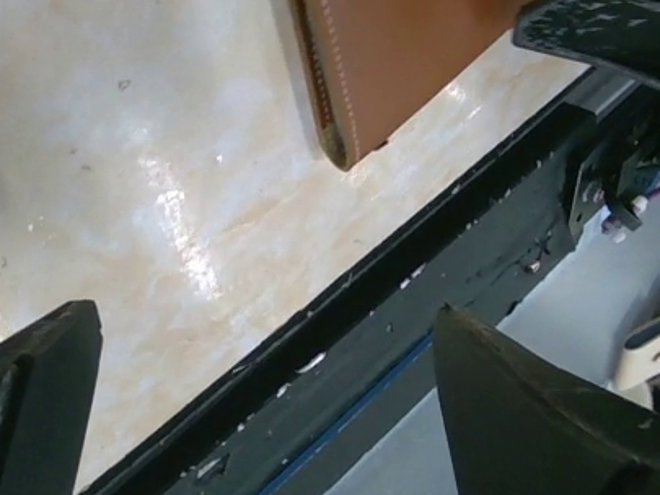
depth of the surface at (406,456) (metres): 0.462
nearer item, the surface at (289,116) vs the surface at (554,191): surface at (289,116)
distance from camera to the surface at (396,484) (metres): 0.479
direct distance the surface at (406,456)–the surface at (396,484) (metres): 0.030
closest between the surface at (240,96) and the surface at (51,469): surface at (51,469)
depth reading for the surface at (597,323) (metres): 0.649
